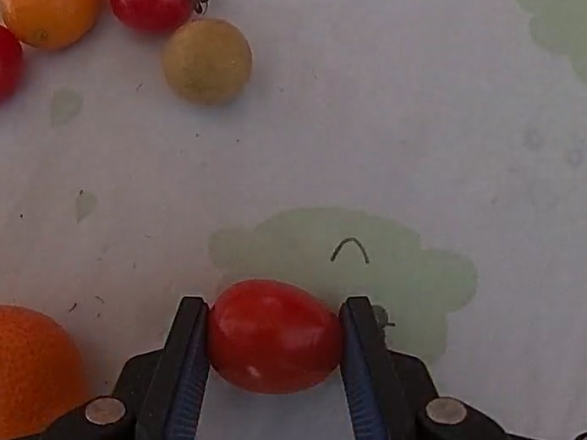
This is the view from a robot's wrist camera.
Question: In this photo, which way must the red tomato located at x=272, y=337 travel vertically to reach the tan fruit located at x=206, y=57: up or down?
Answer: up

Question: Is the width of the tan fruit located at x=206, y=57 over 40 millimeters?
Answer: no

